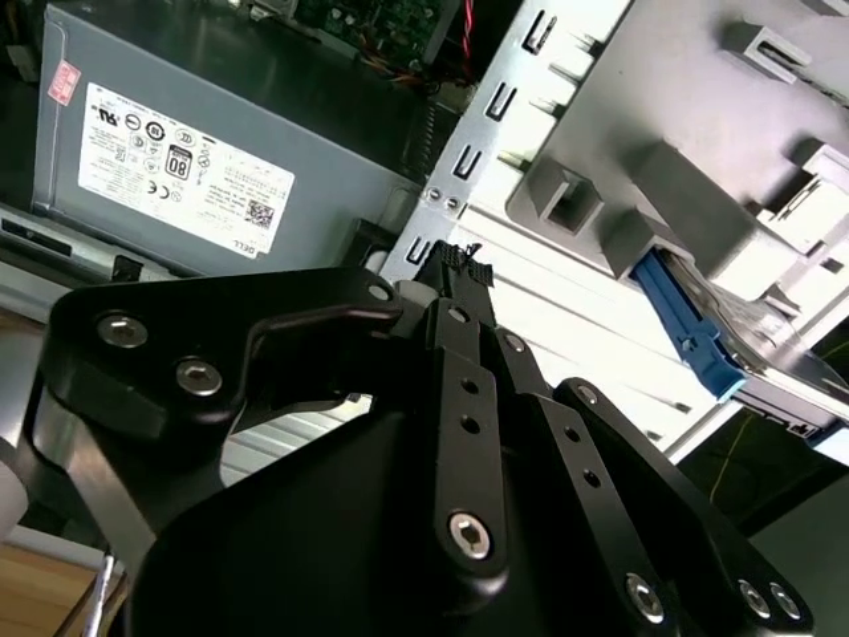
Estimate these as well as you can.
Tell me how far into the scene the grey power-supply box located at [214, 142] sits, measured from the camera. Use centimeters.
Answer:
around 19.2 cm
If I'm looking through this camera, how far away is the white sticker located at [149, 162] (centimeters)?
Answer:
around 19.7 cm
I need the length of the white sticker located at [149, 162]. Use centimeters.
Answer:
around 7.7 cm
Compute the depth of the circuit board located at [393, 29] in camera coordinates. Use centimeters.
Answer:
around 29.0 cm
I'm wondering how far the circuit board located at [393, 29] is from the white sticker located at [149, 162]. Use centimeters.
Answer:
around 16.3 cm
